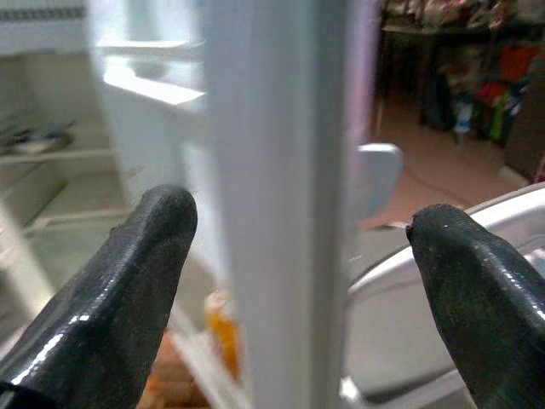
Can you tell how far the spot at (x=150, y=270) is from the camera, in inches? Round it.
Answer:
approximately 3 inches
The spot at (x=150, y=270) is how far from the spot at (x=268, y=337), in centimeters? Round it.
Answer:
approximately 29 centimeters
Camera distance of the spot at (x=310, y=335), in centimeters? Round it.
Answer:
approximately 34 centimeters
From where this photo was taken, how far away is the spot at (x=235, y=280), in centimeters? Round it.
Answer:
approximately 31 centimeters
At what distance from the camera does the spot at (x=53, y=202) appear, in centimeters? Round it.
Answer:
approximately 88 centimeters
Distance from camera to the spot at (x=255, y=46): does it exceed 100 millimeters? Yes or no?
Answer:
yes
